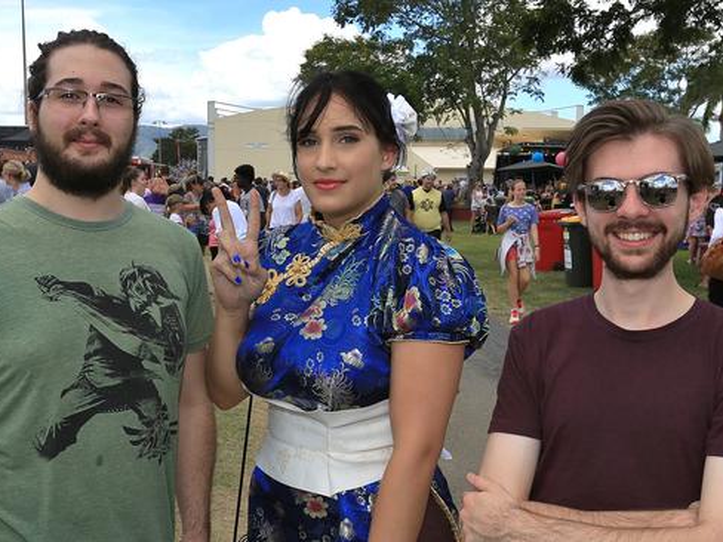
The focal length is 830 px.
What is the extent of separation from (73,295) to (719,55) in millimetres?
15815

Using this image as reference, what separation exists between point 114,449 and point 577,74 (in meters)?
12.8

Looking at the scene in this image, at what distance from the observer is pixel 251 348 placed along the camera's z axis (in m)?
2.00

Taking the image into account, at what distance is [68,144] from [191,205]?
38.8ft

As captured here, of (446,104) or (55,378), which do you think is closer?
(55,378)

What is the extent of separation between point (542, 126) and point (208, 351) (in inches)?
2744

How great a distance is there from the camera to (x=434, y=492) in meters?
1.99

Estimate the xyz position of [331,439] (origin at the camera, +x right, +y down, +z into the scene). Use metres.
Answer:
(-0.07, 0.39, 1.94)

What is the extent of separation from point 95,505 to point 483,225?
92.5ft

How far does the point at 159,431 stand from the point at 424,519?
652mm

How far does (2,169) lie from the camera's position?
31.5 ft

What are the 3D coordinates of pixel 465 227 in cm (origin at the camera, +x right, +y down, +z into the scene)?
(402, -169, 3211)

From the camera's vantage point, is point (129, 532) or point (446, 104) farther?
point (446, 104)

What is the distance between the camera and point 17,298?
1660 millimetres

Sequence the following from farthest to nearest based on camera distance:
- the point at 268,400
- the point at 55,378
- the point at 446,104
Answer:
the point at 446,104
the point at 268,400
the point at 55,378

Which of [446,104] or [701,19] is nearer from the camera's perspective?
[701,19]

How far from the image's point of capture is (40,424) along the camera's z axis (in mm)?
1664

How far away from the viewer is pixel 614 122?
1.79m

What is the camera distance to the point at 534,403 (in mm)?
1775

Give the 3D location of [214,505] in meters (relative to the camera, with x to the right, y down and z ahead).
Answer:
(-0.78, 1.24, 4.33)

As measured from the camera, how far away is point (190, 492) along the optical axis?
2032mm

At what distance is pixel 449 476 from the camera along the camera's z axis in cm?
479

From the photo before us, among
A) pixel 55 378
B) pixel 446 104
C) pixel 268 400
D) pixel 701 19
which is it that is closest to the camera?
pixel 55 378
